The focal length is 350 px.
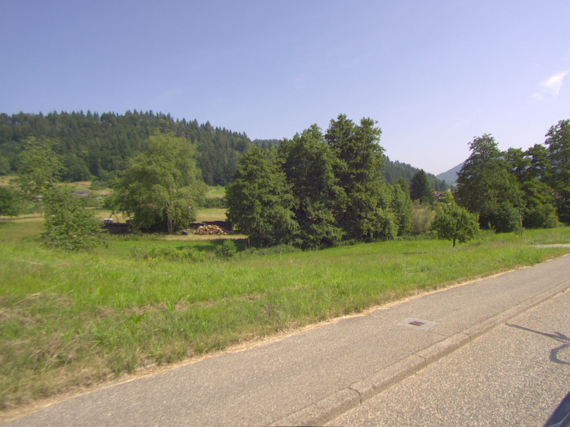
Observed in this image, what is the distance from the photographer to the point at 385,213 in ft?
178

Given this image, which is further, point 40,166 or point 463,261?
point 40,166

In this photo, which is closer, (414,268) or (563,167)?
(414,268)

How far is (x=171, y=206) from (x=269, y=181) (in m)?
26.3

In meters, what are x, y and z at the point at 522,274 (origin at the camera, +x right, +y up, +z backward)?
(5.45, -1.35, -7.86)

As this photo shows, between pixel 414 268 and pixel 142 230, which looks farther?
pixel 142 230

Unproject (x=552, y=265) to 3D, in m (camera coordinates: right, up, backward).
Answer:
(7.17, -1.36, -9.14)

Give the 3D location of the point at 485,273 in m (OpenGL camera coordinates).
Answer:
(4.51, -1.31, -7.75)

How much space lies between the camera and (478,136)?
2507 inches

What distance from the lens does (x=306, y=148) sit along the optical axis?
51.8 metres

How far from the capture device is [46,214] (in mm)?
36855

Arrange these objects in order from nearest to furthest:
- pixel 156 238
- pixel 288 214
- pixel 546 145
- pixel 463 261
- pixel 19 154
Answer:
1. pixel 463 261
2. pixel 19 154
3. pixel 288 214
4. pixel 156 238
5. pixel 546 145

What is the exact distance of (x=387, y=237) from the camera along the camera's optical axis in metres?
53.9

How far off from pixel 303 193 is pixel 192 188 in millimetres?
27042

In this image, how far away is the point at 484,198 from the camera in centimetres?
6104

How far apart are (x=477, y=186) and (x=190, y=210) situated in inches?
2095

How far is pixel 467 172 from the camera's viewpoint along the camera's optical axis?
6355 centimetres

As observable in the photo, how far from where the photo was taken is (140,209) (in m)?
68.8

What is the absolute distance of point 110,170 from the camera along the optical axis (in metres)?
69.9

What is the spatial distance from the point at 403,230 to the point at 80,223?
44670 mm

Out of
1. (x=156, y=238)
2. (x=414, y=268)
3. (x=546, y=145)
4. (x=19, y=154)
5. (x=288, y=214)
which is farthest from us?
(x=546, y=145)

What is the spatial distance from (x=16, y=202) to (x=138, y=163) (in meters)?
33.8

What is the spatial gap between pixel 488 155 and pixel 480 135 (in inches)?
182
